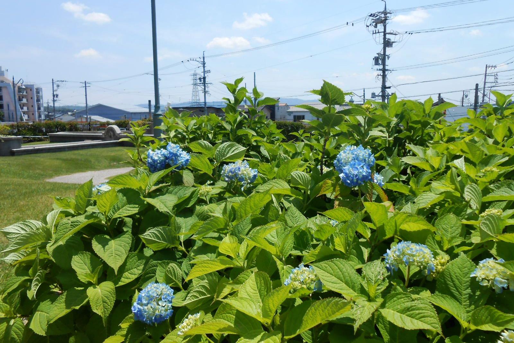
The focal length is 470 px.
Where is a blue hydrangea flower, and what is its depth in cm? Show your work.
Pixel: (410, 257)
Endpoints: (384, 254), (433, 259)
Span in the image = √((433 − 384)² + (259 − 254)²) = 49 px
Actual span ≈ 11.9 cm
Depth = focal length × actual span / span in the image = 470 × 11.9 / 49 = 114.1 cm
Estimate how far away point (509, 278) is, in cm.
109.7
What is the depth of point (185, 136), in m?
1.578
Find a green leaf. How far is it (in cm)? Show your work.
Pixel: (313, 314)
Endpoints: (284, 326), (350, 302)
Span in the image = √((350 − 284)² + (326 − 302)²) = 70 px
Actual span ≈ 16.4 cm
Depth = focal length × actual span / span in the image = 470 × 16.4 / 70 = 110.1 cm
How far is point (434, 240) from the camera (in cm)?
115.2
